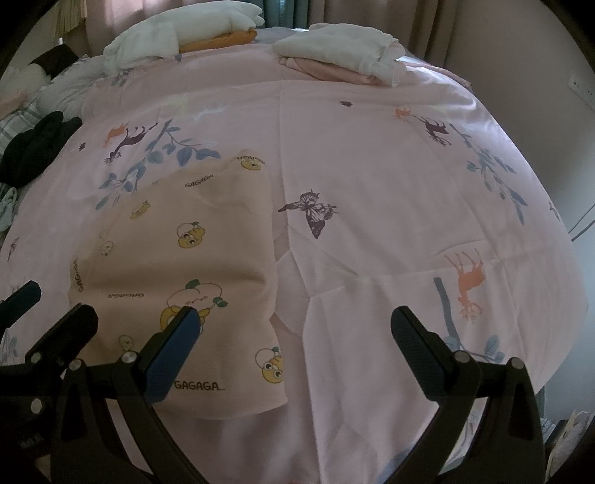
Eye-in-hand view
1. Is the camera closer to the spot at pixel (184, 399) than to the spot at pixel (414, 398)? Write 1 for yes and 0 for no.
1
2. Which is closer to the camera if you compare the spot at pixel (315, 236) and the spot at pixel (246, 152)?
the spot at pixel (315, 236)
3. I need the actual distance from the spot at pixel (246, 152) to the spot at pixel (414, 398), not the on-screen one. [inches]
around 12 inches
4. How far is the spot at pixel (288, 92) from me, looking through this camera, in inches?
around 14 inches
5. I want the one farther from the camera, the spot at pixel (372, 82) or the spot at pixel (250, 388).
the spot at pixel (372, 82)
